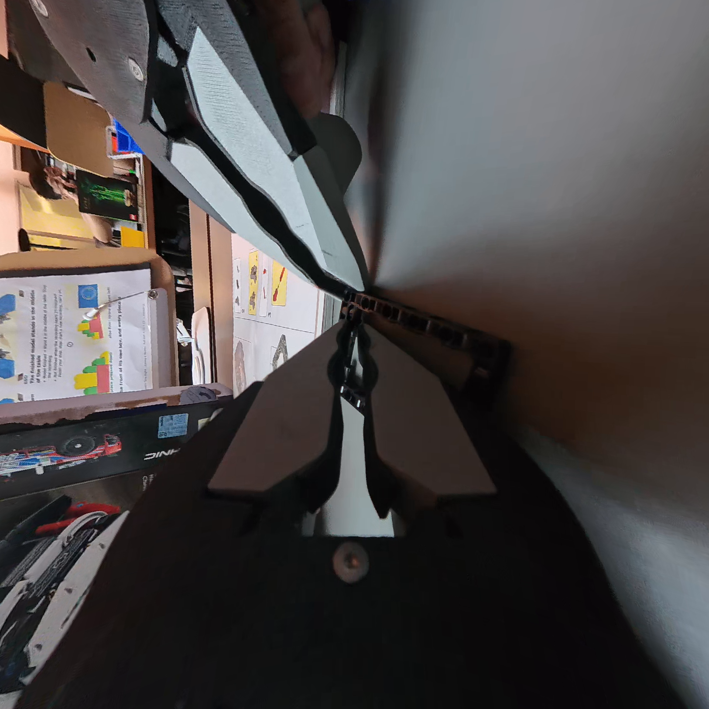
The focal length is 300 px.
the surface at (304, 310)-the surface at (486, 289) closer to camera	surface at (486, 289)
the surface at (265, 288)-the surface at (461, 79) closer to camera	surface at (461, 79)
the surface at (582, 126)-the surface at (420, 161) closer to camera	surface at (582, 126)
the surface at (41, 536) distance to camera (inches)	10
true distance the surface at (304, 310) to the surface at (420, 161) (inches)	4
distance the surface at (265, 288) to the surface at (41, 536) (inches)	11
